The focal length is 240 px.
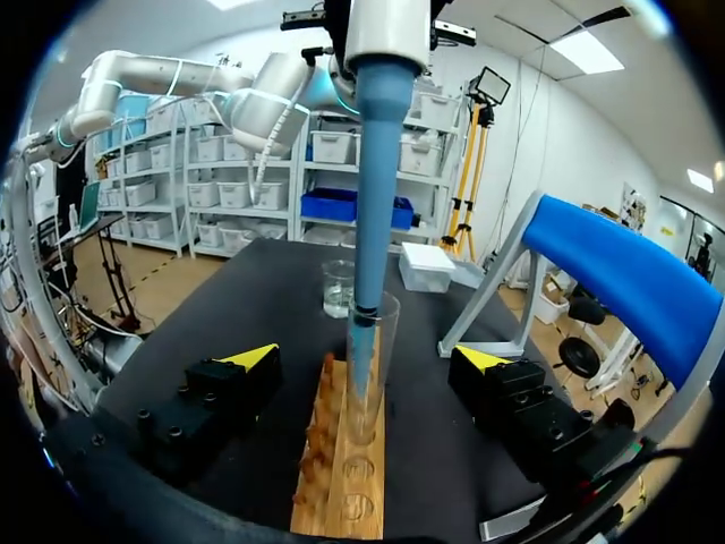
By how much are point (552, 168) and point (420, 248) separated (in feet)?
8.820

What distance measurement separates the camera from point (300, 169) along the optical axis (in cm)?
166.3

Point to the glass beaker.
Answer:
(338, 289)

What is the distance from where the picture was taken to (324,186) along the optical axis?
7.295 ft

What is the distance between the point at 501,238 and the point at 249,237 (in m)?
2.545

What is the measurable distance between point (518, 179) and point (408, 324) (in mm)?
2507

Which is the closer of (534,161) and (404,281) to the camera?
(404,281)

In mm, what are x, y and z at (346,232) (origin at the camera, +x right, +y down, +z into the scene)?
(-196, -295, 2166)

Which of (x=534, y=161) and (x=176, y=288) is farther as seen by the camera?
(x=534, y=161)

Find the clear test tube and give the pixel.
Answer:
[380,380]

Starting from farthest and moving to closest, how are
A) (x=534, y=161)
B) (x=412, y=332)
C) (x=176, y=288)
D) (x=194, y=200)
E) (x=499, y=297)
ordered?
(x=534, y=161), (x=194, y=200), (x=176, y=288), (x=499, y=297), (x=412, y=332)

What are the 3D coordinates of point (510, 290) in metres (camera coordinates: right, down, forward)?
(1.568, 0.280, 2.284)

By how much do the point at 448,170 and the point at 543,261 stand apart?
195.0 cm

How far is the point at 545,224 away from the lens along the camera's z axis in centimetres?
21.9

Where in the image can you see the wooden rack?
(341, 482)

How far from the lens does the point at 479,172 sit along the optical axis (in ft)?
5.689

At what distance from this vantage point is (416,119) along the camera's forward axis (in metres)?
1.450

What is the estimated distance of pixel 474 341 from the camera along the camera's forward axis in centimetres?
37.7

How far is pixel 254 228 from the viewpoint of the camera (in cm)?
201.2

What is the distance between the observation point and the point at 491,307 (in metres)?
0.482

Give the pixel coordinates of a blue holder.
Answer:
(634, 285)
